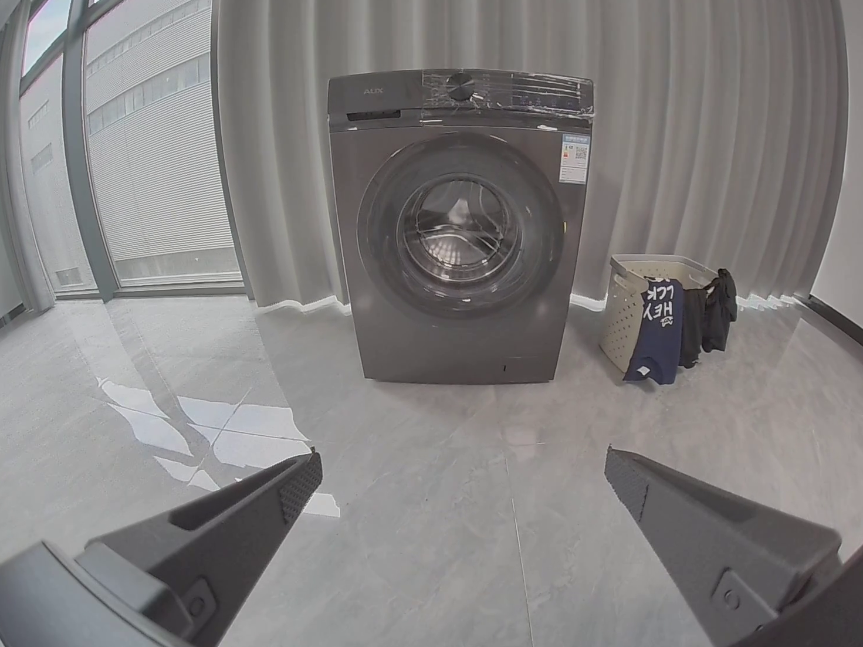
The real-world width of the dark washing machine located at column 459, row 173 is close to 586 millimeters.
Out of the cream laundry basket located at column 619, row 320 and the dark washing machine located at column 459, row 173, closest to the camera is the dark washing machine.
